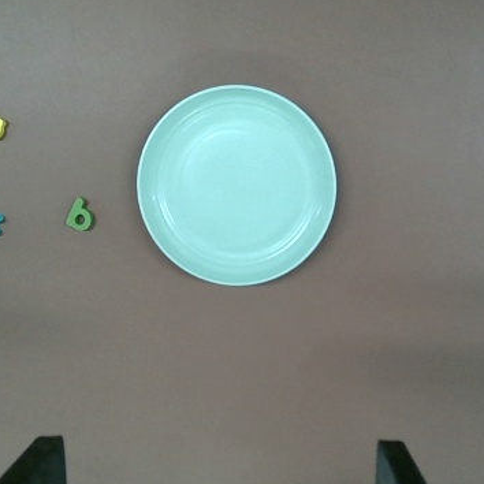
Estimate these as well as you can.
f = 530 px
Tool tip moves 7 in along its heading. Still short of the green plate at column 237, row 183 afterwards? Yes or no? yes
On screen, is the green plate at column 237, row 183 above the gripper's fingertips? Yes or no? yes
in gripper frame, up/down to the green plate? up by 3.6 in
